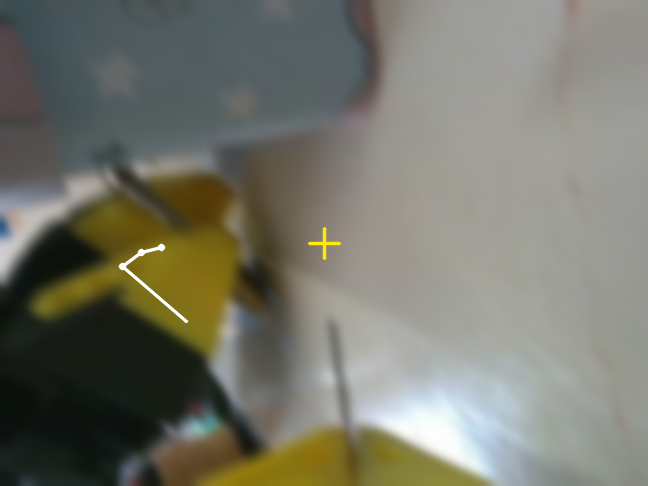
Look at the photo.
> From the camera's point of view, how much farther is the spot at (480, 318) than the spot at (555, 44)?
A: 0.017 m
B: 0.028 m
B
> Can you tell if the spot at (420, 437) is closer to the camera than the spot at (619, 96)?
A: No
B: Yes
A
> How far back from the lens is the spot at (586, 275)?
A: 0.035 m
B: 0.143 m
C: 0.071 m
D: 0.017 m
C
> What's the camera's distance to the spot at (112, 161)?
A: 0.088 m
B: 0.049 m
A
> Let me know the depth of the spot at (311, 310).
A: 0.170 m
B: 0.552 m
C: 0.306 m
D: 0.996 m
A
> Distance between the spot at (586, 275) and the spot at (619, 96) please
0.024 m.
